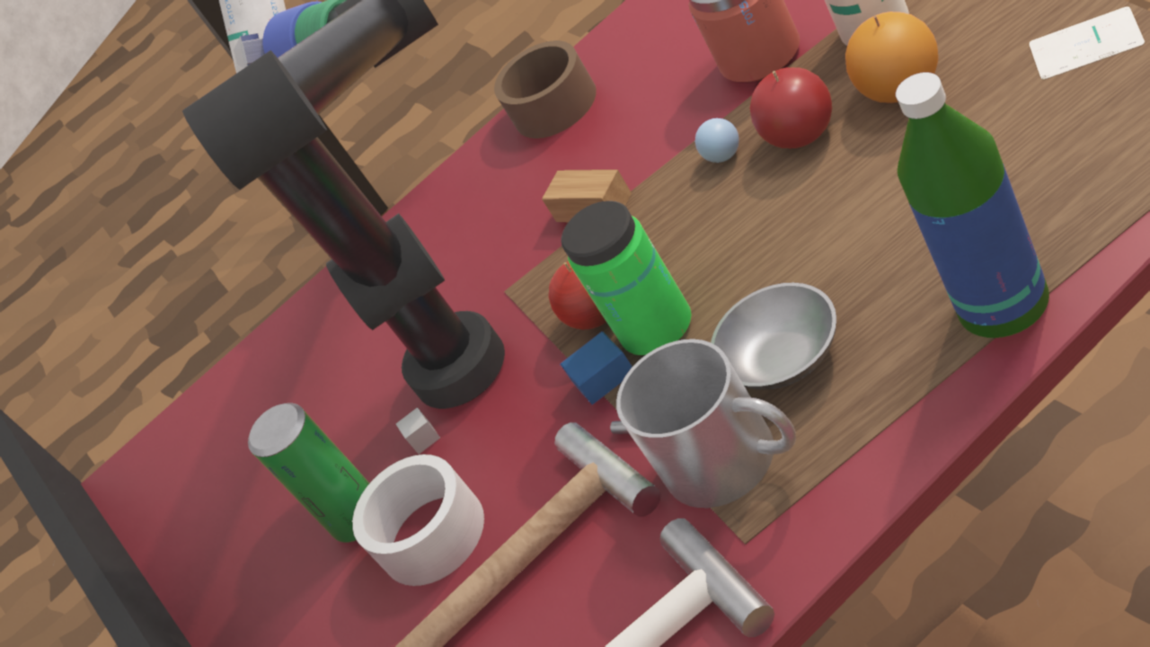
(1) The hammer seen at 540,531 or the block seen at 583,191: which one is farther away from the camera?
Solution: block
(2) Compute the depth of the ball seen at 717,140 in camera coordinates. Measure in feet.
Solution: 4.7
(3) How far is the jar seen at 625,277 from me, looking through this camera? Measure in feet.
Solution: 4.1
